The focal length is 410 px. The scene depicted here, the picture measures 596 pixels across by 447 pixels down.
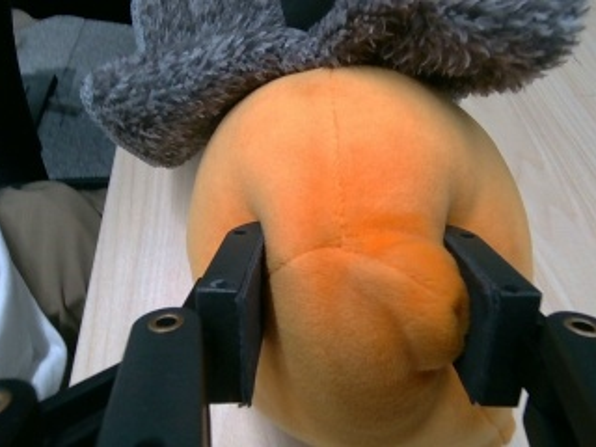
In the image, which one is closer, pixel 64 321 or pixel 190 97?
pixel 190 97

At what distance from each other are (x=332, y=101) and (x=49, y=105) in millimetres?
1423

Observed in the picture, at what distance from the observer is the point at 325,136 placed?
0.088 meters

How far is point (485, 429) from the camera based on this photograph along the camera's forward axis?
95 millimetres

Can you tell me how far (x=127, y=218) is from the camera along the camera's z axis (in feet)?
0.707

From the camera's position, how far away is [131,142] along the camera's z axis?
154 millimetres

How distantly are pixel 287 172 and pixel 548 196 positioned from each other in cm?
21.1

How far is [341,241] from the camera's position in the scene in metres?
0.081

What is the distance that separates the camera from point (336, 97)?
0.092 meters

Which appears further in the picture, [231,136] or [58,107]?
[58,107]

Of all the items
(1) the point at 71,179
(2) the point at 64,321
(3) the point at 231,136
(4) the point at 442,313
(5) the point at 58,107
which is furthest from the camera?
(5) the point at 58,107

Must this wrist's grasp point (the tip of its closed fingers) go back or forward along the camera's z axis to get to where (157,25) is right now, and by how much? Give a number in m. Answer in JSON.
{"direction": "forward", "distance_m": 0.039}

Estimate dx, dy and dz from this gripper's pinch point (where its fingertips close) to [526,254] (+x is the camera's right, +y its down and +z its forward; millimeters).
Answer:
(55, 2, 4)

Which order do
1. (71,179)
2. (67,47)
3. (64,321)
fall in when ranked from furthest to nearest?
(67,47), (71,179), (64,321)

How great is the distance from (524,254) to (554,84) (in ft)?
0.826

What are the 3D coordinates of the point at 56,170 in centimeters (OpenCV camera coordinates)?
(-64.8, -14.3, 110.2)

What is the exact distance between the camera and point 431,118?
3.62 inches

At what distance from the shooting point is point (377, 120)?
88 mm

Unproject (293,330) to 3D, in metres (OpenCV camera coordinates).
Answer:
(-0.001, 0.022, 0.082)

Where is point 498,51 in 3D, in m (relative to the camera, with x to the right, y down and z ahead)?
(0.052, -0.045, 0.104)

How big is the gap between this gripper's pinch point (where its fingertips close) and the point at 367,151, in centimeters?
3.4

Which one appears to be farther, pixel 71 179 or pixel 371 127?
pixel 71 179

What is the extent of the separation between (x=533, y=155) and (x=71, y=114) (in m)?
1.306

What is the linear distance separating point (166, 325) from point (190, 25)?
0.117 metres

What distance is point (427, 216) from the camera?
84 millimetres

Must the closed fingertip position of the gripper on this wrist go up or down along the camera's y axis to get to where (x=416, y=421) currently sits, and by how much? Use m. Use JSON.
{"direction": "down", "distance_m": 0.035}

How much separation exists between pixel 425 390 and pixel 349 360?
0.062 feet
